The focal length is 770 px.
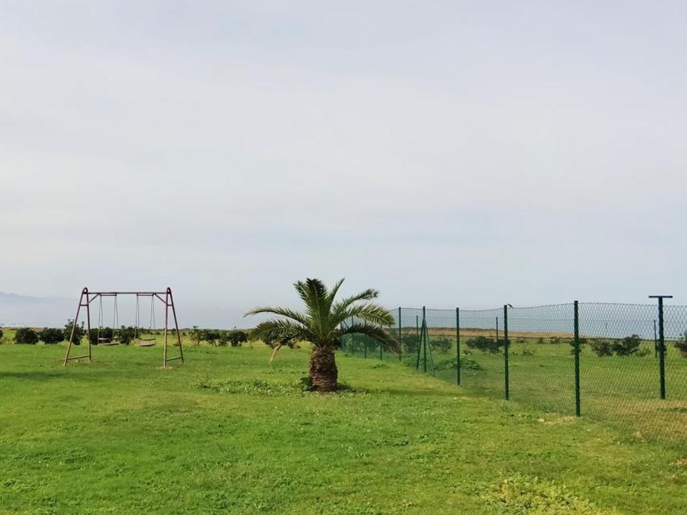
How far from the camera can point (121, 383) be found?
1733 cm

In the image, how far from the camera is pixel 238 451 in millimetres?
9647

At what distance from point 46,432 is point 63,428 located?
1.17 feet

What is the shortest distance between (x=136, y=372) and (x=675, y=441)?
13865 millimetres

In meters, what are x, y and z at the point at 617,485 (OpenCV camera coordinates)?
(2.84, 2.41, 8.50)

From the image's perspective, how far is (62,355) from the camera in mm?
25871

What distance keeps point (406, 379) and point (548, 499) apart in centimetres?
1274

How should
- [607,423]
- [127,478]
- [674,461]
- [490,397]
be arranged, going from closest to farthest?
[127,478], [674,461], [607,423], [490,397]

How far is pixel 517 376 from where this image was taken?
21528 mm

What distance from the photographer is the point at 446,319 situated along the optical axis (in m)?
21.0

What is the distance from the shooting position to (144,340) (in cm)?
2469

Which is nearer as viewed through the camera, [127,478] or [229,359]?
[127,478]

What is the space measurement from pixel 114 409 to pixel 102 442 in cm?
293

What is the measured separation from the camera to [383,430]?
11475 mm

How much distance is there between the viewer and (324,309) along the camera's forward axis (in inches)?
673

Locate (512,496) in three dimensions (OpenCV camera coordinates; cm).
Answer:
(165, 240, 792)

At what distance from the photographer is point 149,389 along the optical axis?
1629 centimetres

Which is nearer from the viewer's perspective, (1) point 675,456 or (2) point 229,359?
(1) point 675,456

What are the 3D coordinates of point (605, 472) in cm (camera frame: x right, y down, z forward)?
(291, 243, 908)

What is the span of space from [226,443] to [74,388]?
7195 millimetres

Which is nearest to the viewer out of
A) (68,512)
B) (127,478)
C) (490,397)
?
(68,512)

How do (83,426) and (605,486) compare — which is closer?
(605,486)

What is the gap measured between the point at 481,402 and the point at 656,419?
3079 mm
